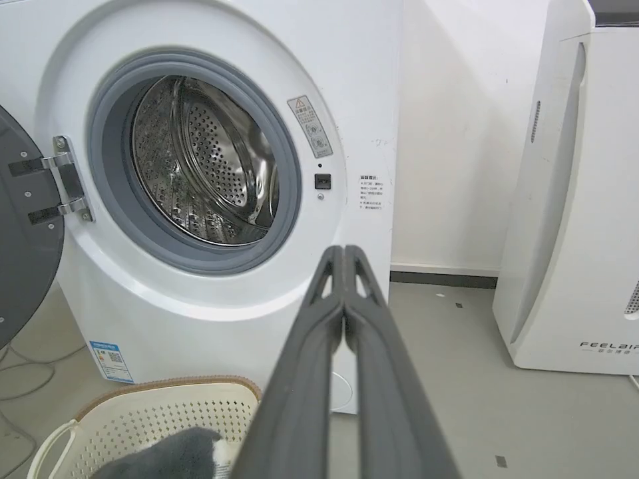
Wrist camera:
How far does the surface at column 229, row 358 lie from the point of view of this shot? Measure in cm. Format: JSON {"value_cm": 61.4}
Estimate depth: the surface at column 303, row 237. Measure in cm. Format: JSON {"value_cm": 49.5}
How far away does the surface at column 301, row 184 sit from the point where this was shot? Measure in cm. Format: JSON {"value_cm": 46.4}
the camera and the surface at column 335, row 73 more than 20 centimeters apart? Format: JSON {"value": true}
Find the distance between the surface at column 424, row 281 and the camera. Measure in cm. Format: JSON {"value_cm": 102.9}
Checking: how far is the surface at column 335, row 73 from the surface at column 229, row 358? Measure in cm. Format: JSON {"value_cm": 51.0}
